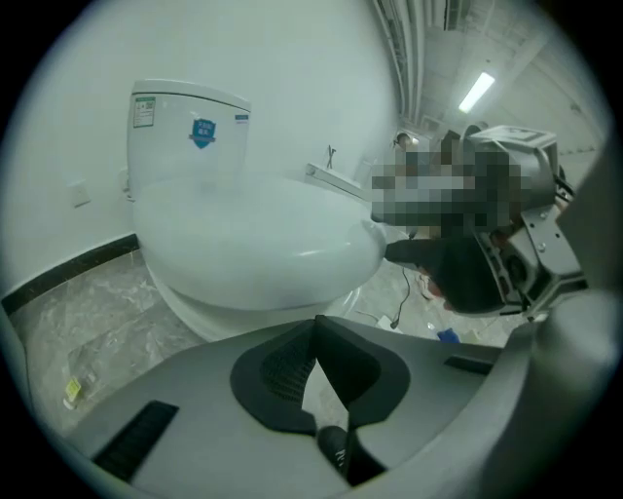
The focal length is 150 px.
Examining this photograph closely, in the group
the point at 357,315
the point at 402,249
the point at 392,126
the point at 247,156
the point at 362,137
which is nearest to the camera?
the point at 402,249

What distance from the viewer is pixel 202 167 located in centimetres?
30.5

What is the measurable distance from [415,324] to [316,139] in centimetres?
163.8

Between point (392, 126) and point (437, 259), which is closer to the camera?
point (437, 259)

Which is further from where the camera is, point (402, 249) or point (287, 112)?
point (287, 112)

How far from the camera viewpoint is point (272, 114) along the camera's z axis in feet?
2.38

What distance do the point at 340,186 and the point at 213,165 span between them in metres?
0.71

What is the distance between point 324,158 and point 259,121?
90.3 cm

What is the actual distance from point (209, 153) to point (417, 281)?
1513mm

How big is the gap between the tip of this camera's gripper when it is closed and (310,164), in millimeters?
1034

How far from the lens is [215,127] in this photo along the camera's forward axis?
0.28 metres

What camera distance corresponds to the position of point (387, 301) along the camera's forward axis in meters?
0.80

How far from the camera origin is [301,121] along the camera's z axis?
3.061ft

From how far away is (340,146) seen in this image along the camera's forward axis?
5.131 ft

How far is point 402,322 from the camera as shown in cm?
69.3

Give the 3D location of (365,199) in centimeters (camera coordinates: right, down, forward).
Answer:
(30.5, -28.6, 81.8)

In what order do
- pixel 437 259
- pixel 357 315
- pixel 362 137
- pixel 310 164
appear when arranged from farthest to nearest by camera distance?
pixel 362 137
pixel 310 164
pixel 357 315
pixel 437 259

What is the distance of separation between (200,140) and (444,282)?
19.98 inches

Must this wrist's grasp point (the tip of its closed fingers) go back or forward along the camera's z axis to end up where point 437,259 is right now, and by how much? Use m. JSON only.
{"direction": "back", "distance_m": 0.019}

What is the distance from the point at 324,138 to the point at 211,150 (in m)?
1.33

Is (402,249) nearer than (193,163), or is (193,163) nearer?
(402,249)

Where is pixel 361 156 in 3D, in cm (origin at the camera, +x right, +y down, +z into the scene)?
(80.8, -154.5, 219.1)

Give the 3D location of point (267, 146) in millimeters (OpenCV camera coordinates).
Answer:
(-313, -681, 853)

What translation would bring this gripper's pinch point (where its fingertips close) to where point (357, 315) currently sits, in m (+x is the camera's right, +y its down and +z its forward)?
(0.202, 0.269, 0.542)

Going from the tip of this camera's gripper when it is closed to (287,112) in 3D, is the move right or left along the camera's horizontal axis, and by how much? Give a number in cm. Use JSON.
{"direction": "left", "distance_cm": 18.8}

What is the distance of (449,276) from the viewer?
8.2 cm

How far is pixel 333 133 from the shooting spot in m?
1.32
